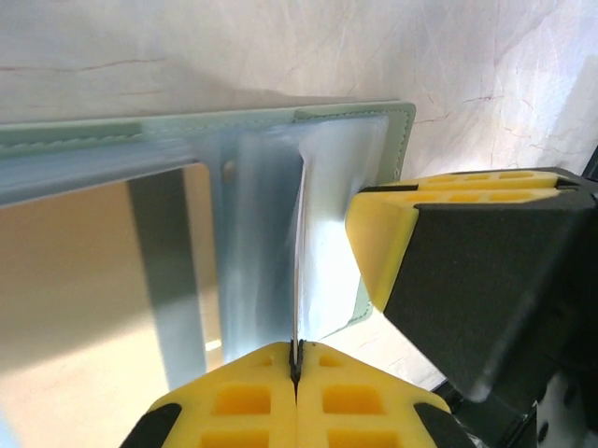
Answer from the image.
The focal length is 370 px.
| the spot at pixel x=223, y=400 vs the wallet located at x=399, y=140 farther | wallet located at x=399, y=140 |
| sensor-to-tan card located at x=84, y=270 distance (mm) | 82 |
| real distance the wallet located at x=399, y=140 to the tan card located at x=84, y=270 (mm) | 120 |
